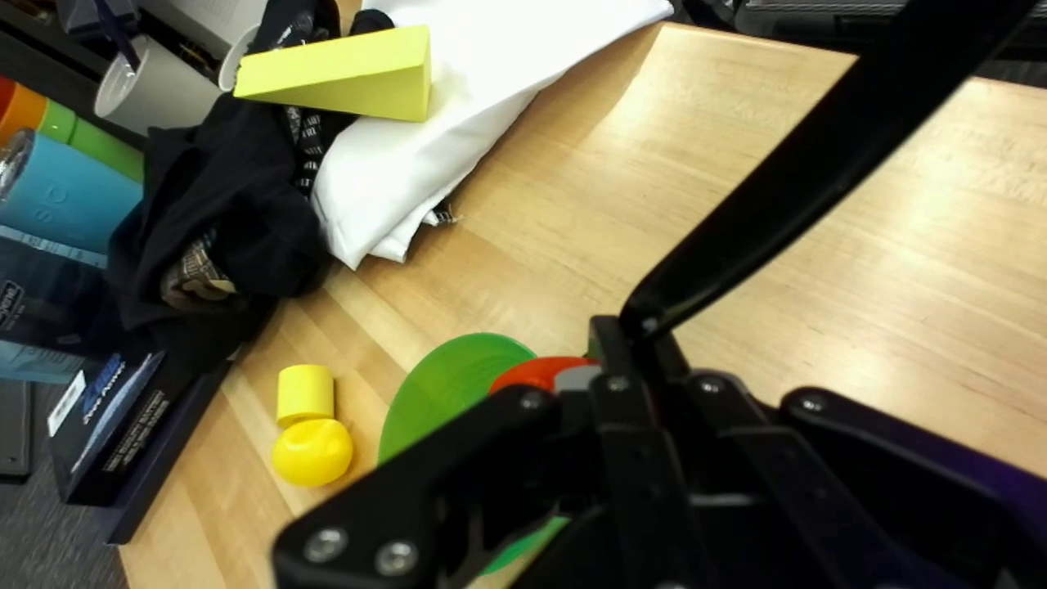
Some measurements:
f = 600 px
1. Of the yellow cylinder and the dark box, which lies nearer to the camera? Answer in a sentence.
I'd say the yellow cylinder.
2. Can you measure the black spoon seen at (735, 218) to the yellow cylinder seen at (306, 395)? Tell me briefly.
366 mm
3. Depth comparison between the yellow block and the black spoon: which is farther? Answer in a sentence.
The yellow block, it's more distant.
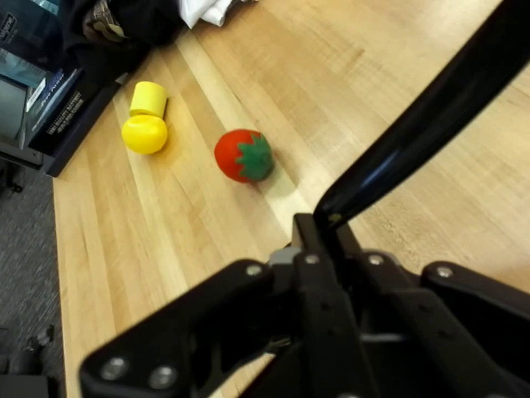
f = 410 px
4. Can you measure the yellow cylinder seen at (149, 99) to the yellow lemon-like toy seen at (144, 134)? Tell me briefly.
51 mm
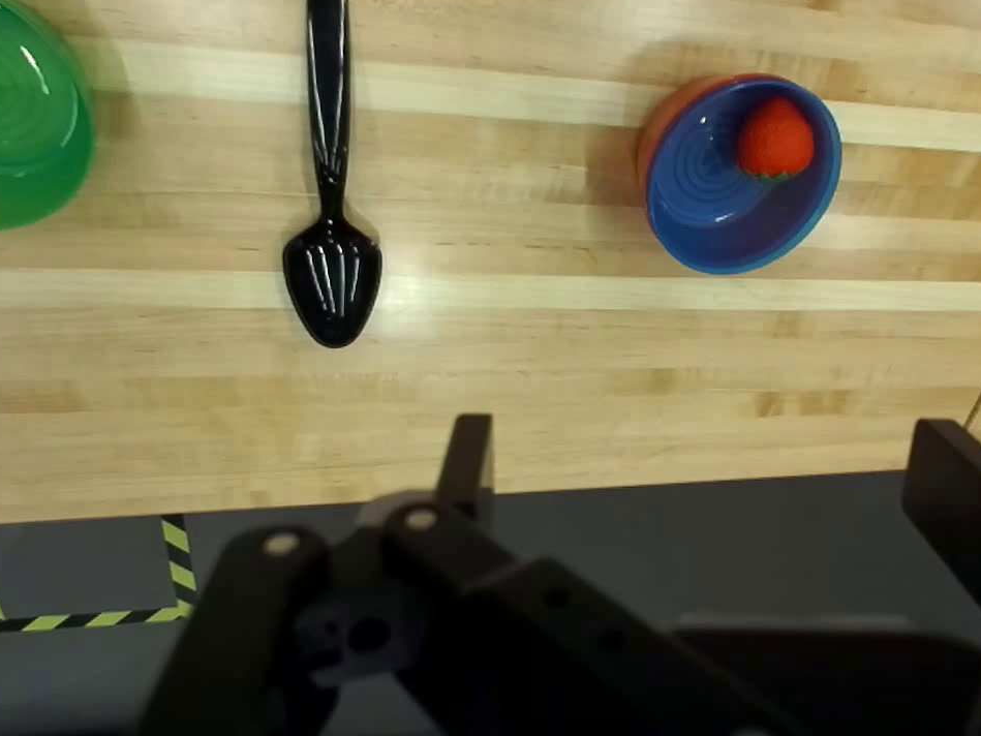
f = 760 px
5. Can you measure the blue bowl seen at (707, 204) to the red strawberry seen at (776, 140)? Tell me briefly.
69 mm
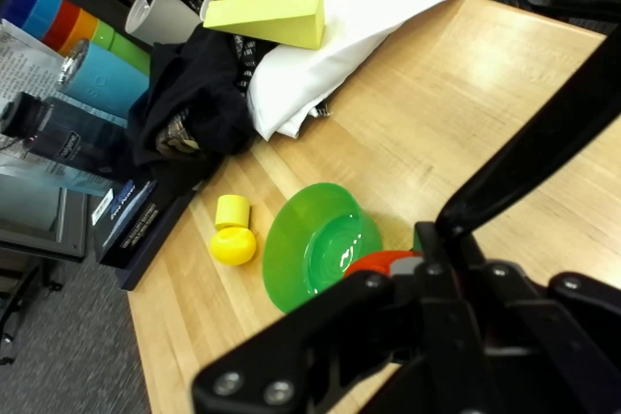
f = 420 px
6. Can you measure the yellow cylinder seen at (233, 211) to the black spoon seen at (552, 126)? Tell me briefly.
440 mm
